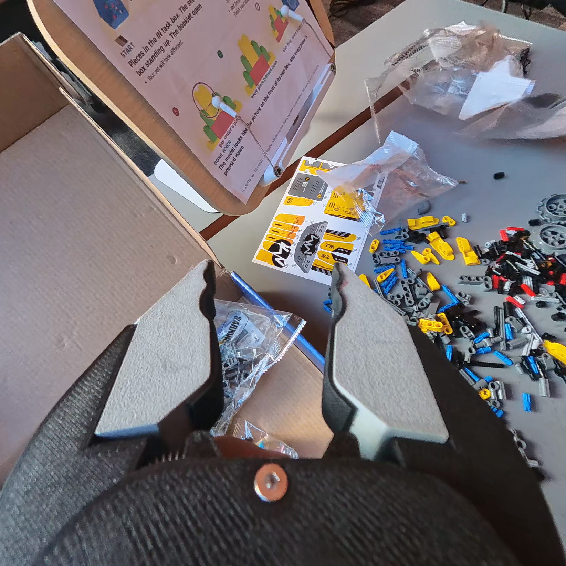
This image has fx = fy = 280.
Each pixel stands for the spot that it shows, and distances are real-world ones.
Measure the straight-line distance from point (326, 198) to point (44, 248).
Approx. 330 millimetres.

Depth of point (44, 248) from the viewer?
Approx. 265 millimetres.

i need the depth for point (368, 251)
Approx. 350 millimetres.

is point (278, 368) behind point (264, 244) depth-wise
No.

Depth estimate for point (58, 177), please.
Approx. 269 millimetres.

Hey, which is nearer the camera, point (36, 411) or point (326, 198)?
Point (36, 411).

